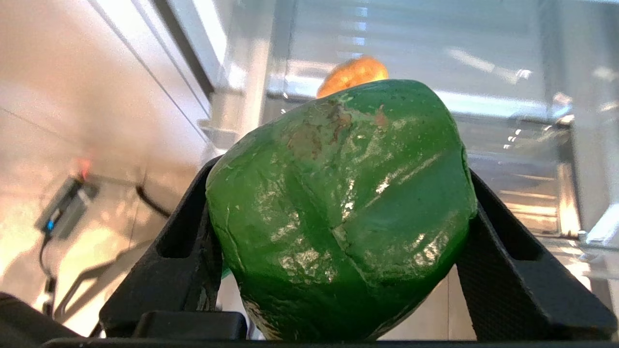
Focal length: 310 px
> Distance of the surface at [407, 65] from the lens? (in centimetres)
I'd estimate 45.5 centimetres.
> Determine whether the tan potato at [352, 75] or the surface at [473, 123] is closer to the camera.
The tan potato at [352, 75] is closest.
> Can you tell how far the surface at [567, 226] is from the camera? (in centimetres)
Depth: 41.9 centimetres.
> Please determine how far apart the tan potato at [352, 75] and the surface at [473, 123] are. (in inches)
Roughly 8.7 inches in a straight line.
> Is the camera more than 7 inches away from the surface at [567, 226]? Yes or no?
Yes
